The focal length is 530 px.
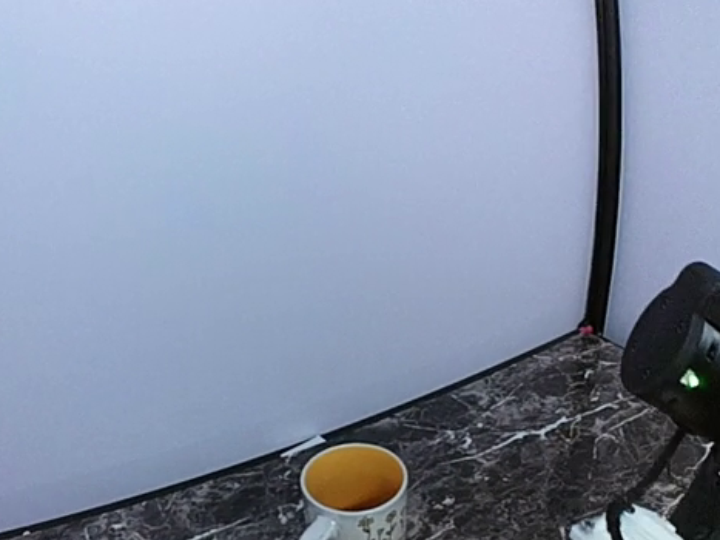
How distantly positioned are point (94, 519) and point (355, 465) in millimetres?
314

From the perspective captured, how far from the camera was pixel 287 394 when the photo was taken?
62.8cm

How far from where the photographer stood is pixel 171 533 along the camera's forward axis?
48.3 centimetres

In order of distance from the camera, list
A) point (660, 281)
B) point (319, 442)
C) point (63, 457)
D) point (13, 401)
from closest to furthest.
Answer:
1. point (13, 401)
2. point (63, 457)
3. point (319, 442)
4. point (660, 281)

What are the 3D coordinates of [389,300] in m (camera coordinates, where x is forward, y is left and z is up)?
(0.670, -0.037, -0.038)

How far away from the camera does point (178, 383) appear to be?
0.55m

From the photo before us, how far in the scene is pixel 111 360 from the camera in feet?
1.64

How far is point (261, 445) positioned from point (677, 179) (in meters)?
0.74

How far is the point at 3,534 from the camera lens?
45.7 cm

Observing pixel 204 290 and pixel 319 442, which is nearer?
pixel 204 290

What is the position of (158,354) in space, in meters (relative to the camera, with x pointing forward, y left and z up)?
(0.528, 0.213, -0.088)

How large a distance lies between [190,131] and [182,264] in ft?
0.44

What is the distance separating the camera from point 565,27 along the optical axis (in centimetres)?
72.2

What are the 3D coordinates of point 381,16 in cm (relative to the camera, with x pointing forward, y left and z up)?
(56.2, -3.0, 29.1)

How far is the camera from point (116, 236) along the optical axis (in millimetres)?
475

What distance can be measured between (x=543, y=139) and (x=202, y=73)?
19.87 inches

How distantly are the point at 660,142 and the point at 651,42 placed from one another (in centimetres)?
16.1

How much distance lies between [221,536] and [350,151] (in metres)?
0.44

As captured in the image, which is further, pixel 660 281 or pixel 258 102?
pixel 660 281

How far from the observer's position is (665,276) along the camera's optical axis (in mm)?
798

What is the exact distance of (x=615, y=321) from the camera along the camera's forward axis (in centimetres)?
90.9

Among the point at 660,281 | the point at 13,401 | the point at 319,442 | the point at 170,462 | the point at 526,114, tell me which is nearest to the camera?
the point at 13,401

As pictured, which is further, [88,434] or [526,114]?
[526,114]
